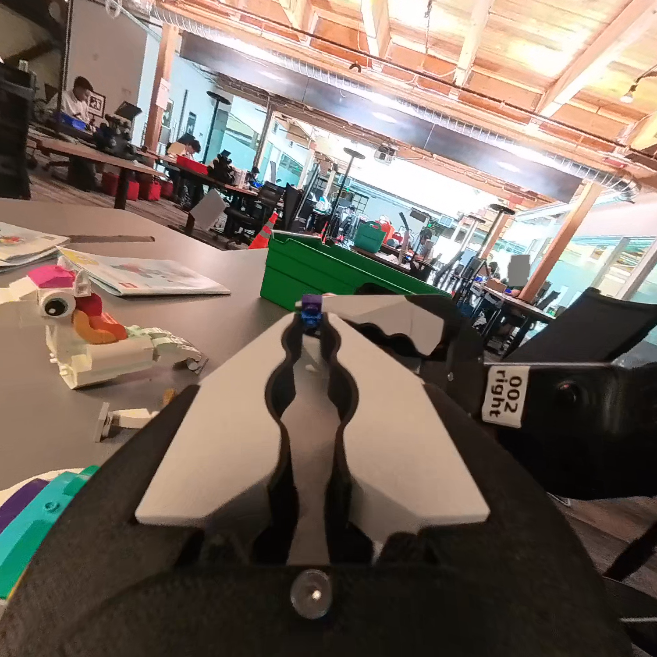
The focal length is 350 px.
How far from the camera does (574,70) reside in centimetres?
429.2

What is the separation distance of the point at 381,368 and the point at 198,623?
0.072 meters

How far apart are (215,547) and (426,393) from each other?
0.201ft

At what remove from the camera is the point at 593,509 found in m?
2.030

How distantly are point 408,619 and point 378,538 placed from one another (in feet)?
0.084

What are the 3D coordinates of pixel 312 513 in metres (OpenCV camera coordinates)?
(-0.010, 0.111, 0.202)

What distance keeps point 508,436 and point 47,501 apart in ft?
0.833

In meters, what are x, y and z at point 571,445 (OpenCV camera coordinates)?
(0.136, 0.067, 0.198)

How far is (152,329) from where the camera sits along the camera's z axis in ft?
0.880

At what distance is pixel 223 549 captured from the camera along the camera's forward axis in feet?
0.181

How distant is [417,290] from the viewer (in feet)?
2.190

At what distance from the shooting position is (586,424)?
185 mm

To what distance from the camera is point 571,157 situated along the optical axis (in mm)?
5119

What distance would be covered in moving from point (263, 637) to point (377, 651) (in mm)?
15

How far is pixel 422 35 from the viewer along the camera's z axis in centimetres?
513.3

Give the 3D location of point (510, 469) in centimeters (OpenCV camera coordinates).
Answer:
(3.8, 3.0, 7.3)

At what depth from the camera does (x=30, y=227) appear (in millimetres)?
458

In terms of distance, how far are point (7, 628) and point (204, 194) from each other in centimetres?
529.0
